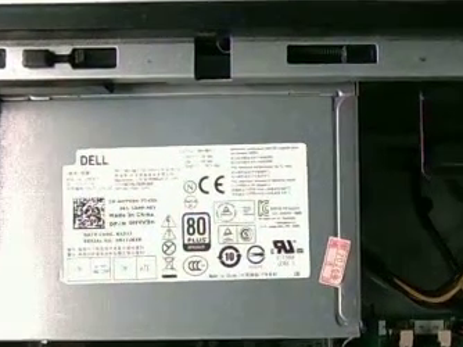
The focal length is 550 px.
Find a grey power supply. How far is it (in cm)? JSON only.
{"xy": [161, 213], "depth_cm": 17.2}
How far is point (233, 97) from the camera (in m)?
0.173
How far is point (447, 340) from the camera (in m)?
0.294
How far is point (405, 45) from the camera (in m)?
0.165
